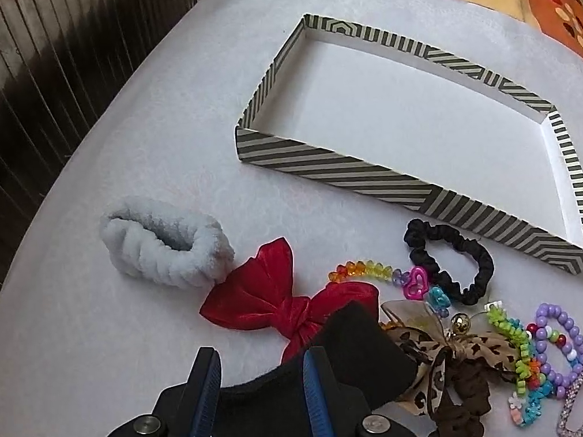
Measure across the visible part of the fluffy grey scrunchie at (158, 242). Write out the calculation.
Real size: about 4.3 cm
Edges: (156, 282), (176, 207)
Size in pixels = sqrt((176 - 156)^2 + (282 - 207)^2) = 78 px
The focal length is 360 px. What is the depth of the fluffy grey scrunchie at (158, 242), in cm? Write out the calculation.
Depth = focal length * real size / size in pixels = 360 * 4.3 / 78 = 19.8 cm
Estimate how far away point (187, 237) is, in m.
0.19
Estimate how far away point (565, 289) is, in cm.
22.8
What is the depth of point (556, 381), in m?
0.19
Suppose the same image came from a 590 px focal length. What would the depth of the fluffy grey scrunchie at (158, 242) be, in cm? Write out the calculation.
Depth = focal length * real size / size in pixels = 590 * 4.3 / 78 = 32.5 cm
